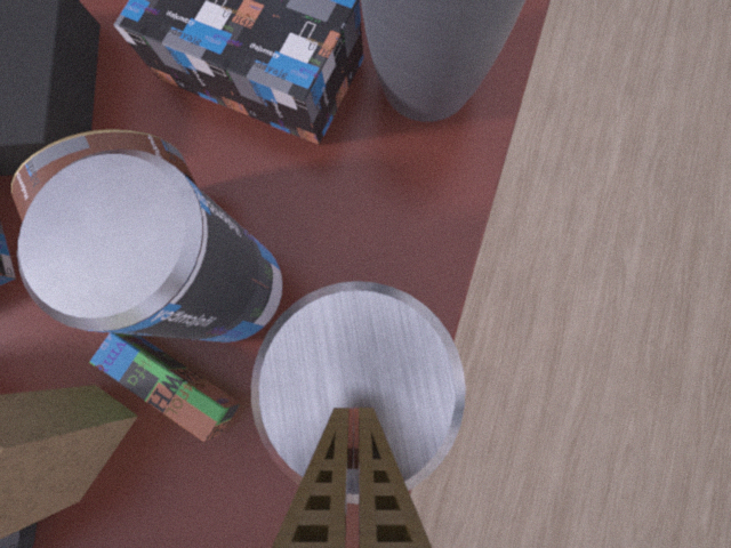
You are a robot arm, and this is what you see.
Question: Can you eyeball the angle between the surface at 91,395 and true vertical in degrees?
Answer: 0°.

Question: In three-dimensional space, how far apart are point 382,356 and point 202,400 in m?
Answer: 0.130m.

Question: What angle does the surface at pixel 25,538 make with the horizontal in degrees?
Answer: 90°.

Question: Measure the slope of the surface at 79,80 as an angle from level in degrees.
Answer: 90°.

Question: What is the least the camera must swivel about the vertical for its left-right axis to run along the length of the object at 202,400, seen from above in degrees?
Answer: 31°.

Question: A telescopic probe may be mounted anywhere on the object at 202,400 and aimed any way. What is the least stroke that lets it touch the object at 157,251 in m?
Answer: 0.021m.

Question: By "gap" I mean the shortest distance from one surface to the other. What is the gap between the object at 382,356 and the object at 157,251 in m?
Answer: 0.030m.

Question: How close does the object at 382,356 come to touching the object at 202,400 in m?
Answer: 0.041m.

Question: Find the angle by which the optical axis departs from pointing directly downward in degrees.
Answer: 11°.

